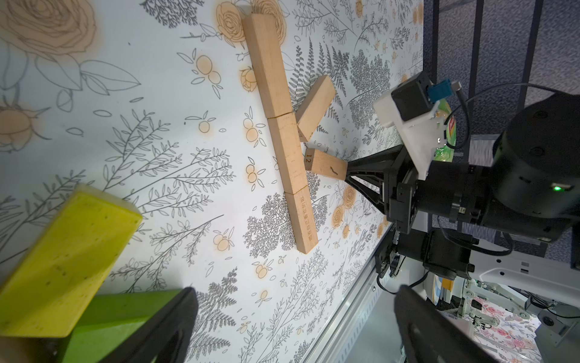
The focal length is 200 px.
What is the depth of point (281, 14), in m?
0.195
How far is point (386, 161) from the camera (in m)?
0.250
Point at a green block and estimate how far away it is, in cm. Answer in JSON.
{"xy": [115, 314], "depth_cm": 11.3}
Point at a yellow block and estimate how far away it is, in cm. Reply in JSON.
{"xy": [79, 263], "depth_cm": 9.5}
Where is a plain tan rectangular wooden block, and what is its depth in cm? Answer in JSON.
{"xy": [258, 24], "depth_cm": 16.3}
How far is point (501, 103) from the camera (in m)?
0.499
